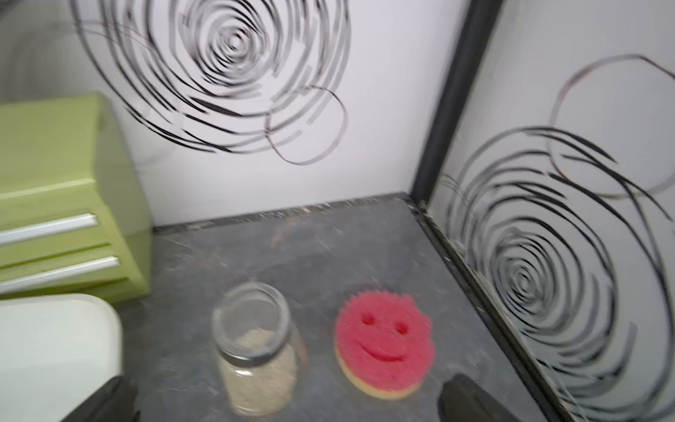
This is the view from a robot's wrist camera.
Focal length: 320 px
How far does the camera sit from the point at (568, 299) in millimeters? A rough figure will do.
The point at (568, 299) has a depth from the camera of 371 mm.
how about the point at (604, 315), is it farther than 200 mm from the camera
yep
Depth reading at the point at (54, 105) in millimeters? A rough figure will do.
The point at (54, 105) is at a depth of 322 mm.
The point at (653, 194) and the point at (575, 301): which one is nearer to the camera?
In this photo, of the point at (653, 194) and the point at (575, 301), the one closer to the camera is the point at (653, 194).
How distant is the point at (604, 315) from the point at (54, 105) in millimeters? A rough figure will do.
The point at (604, 315) lies at a distance from the point at (54, 105) of about 607 mm.
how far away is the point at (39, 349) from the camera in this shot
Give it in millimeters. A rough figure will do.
The camera sees the point at (39, 349) at a depth of 311 mm.
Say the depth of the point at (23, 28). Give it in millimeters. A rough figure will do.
From where the picture was taken, the point at (23, 28) is about 319 mm away.
